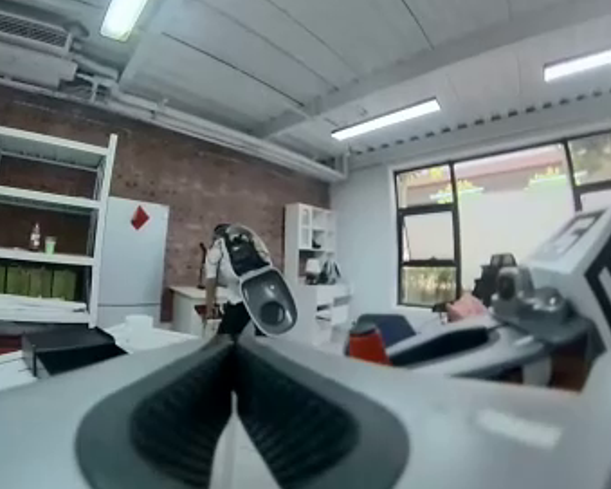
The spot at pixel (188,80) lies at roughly 239.0 cm from the camera.
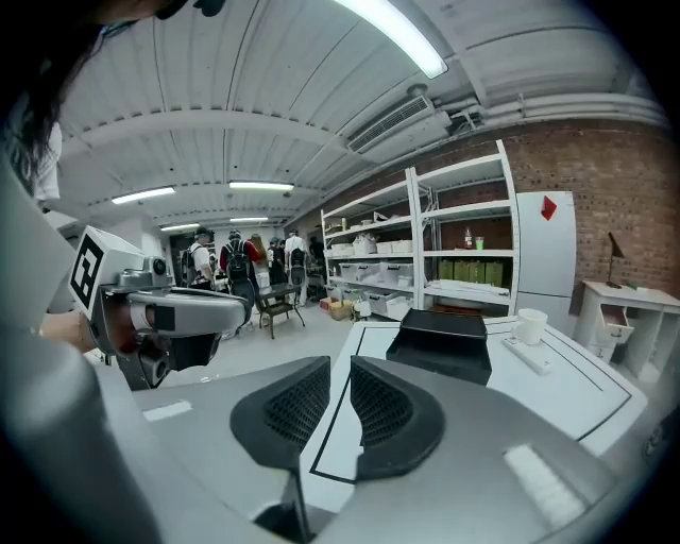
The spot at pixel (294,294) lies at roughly 356.0 cm from the camera.
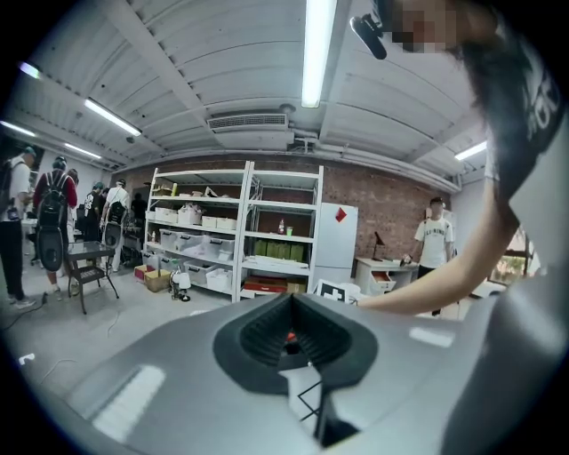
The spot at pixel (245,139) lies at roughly 212.4 cm from the camera.
